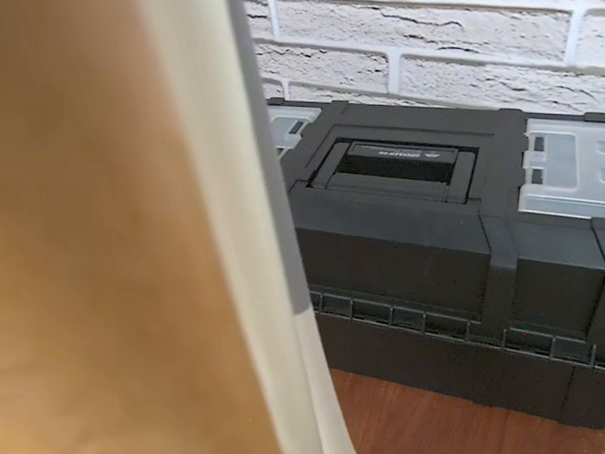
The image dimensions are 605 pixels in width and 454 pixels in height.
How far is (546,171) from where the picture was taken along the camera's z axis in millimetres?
346

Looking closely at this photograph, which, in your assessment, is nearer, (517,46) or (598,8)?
(598,8)

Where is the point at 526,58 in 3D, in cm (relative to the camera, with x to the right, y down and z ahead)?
(19.2, -13.3, 40.6)

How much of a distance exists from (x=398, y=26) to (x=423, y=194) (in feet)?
0.604

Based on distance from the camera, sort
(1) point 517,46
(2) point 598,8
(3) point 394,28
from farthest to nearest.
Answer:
1. (3) point 394,28
2. (1) point 517,46
3. (2) point 598,8

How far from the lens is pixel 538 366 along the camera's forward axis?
33.4cm

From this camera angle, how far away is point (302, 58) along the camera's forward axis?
52.4 centimetres

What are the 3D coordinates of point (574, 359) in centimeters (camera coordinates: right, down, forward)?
(19.1, 8.6, 31.6)

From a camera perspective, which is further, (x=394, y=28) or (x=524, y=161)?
(x=394, y=28)

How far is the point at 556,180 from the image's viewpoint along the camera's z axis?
1.100ft

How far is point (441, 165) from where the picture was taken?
0.377m

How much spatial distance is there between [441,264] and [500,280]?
39 millimetres

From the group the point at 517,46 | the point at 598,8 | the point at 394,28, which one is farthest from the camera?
the point at 394,28

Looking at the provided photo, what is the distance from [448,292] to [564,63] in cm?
21.5

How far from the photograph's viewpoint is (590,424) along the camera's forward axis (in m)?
0.363

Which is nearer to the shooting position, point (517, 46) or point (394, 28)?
point (517, 46)

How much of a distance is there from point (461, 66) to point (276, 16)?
19.7 cm

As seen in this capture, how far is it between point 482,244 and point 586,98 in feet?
0.625

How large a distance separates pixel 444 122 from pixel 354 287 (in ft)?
0.548

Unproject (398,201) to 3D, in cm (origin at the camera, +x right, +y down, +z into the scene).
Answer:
(6.9, -1.6, 34.1)

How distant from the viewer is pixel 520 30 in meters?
0.397

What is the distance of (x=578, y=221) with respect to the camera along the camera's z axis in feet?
1.001

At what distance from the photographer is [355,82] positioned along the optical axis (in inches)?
19.92
